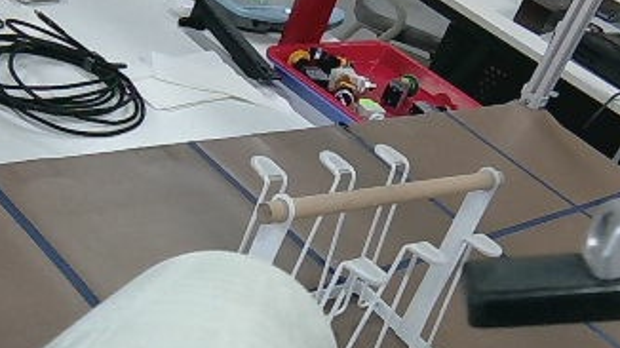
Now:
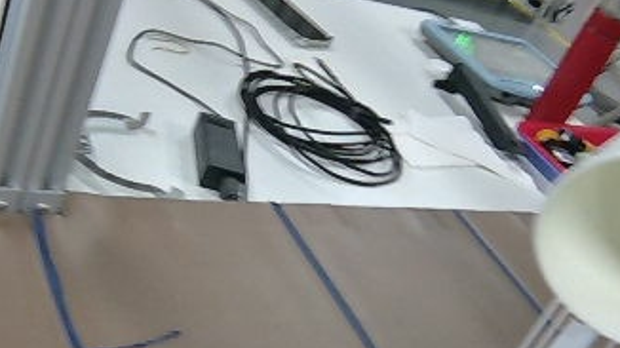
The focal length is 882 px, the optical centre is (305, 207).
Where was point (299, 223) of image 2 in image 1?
[5, 183]
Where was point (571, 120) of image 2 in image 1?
[326, 39]
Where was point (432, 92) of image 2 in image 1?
[177, 31]
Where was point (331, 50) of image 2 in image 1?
[60, 2]
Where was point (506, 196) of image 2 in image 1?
[260, 122]
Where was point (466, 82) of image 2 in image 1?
[211, 16]
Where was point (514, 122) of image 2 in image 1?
[264, 49]
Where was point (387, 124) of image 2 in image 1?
[123, 69]
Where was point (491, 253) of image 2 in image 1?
[230, 181]
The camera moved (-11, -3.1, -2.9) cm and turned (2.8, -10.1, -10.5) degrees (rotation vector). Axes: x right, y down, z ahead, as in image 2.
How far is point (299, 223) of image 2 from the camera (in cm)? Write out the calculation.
Same point in image 1: (5, 183)
Lens distortion: small
Without the rotation = (5, 183) rotated by (-2.8, 10.1, 10.5) degrees = (175, 188)
Shift in x = 175 − 299 = -124 px
Pixels from centre = 175 − 305 = -130 px
Depth = (focal length × move right − pixels from centre × move ahead) ÷ shift = (882 × (-11) − (-130) × (-2.9)) ÷ (-124) = (-9702 − 377) ÷ (-124) = -10079 ÷ (-124) = 81.3 cm
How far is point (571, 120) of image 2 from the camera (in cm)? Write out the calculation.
Same point in image 1: (326, 39)
Lens distortion: small
Without the rotation = (326, 39) rotated by (-2.8, 10.1, 10.5) degrees = (509, 101)
Shift in x = 509 − 571 = -62 px
Pixels from centre = 509 − 305 = 204 px
Depth = (focal length × move right − pixels from centre × move ahead) ÷ shift = (882 × (-11) − 204 × (-2.9)) ÷ (-62) = (-9702 − (-591.6)) ÷ (-62) = -9110.4 ÷ (-62) = 146.9 cm
